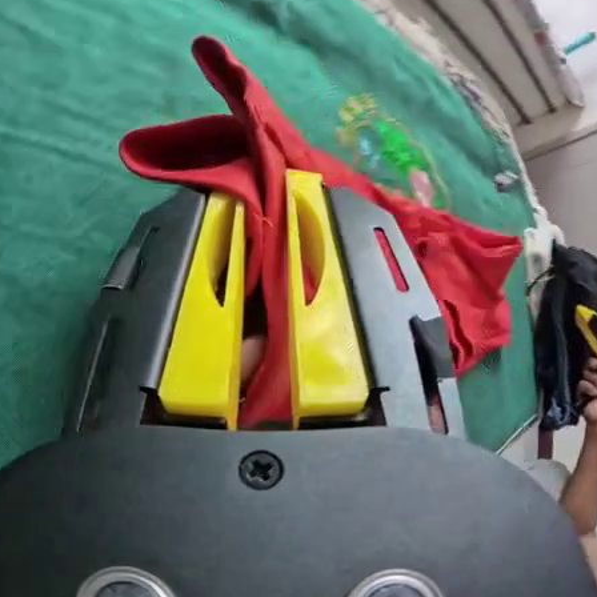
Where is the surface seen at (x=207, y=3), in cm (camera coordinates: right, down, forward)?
(-9.3, -29.5, 29.1)

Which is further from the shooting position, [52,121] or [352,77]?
[352,77]

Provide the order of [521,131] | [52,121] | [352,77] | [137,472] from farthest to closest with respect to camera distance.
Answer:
1. [521,131]
2. [352,77]
3. [52,121]
4. [137,472]

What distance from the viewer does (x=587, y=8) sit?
1.75 m

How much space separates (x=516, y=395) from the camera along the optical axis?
0.68 m

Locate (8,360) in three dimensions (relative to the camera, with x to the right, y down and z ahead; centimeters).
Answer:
(-14.7, 4.3, 16.3)

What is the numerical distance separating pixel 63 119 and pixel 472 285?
1.729 feet

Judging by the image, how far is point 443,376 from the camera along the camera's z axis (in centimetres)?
7.7

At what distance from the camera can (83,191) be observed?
0.20 metres

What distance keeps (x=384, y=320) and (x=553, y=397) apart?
94.0cm

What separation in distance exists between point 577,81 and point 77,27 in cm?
308.3

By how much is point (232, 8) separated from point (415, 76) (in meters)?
0.39

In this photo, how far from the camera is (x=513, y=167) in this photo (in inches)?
37.63

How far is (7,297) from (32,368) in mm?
40

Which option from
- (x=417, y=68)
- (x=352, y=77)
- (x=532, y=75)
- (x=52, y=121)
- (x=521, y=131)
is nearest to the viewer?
(x=52, y=121)

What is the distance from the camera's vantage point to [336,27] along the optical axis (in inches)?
16.52

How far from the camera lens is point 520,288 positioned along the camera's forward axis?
0.80 m

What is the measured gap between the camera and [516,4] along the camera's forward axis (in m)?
1.23

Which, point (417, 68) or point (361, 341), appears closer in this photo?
point (361, 341)

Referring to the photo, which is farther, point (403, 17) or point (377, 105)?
point (403, 17)

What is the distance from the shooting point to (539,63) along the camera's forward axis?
5.438 feet

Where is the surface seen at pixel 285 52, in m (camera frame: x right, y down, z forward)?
(-0.012, -0.276, 0.361)

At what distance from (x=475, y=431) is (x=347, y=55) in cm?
57.7
